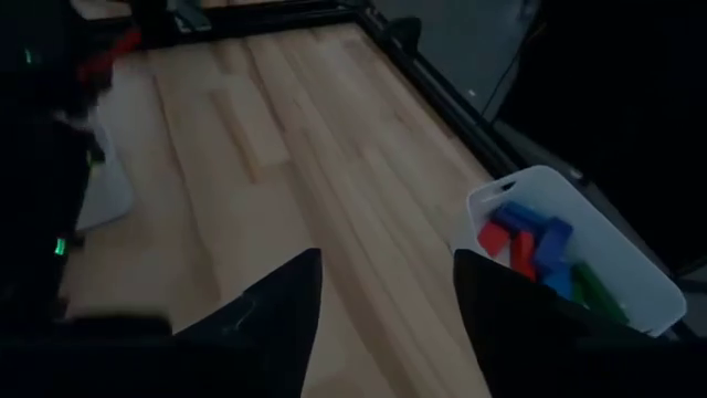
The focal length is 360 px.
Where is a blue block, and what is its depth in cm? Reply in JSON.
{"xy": [548, 259], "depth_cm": 38.4}
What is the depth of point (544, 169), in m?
0.42
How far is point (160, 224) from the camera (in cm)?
39.8
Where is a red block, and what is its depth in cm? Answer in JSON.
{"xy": [494, 237], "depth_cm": 42.5}
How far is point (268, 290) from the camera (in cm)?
7.5
